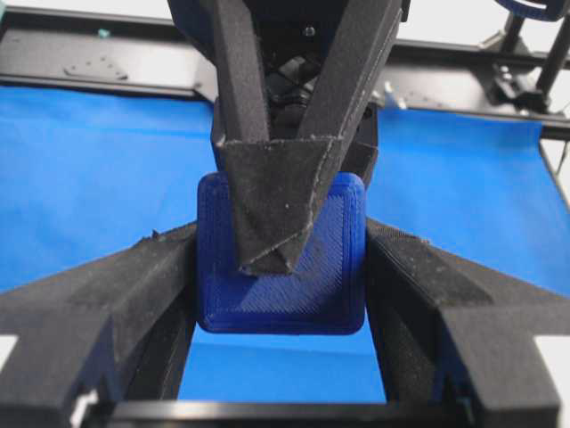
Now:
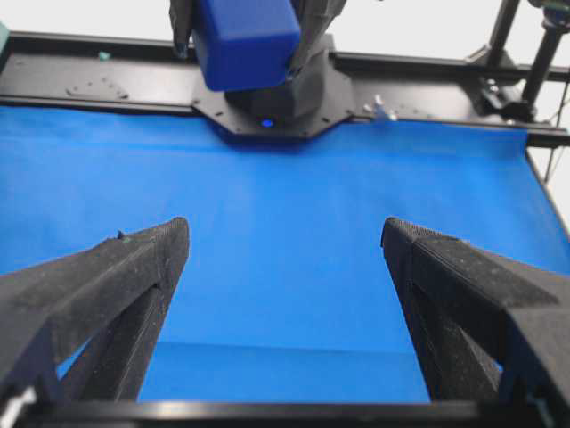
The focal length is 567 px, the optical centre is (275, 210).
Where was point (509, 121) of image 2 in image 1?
[523, 112]
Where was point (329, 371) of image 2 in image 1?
[331, 374]
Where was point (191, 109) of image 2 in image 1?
[192, 92]
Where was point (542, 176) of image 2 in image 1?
[555, 170]
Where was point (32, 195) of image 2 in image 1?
[27, 181]
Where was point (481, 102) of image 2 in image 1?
[494, 90]
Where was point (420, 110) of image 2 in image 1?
[430, 97]
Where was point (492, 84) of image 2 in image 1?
[506, 71]
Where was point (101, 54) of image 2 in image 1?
[100, 32]
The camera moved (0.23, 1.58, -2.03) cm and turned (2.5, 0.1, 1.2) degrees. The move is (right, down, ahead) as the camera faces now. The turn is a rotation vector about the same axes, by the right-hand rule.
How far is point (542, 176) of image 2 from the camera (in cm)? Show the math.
Same point in image 1: (555, 170)
Lens distortion: small
Without the rotation = (555, 170) rotated by (-2.5, -0.1, -1.2) degrees = (552, 189)
Parallax in y = 189 - 176 = 13 px
Pixels from centre = 189 - 210 = -21 px
Depth = (focal length · move down - pixels from centre · move ahead) / parallax = (567 · 1.58 - (-21) · (-2.03)) / 13 = (895.86 - 42.63) / 13 = 853.23 / 13 = 65.6 cm
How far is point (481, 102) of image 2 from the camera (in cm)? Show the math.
Same point in image 1: (494, 90)
Lens distortion: small
Without the rotation = (494, 90) rotated by (-2.5, -0.1, -1.2) degrees = (489, 111)
Parallax in y = 111 - 102 = 9 px, too small to triangulate
Depth by eye ≈ 77.0 cm
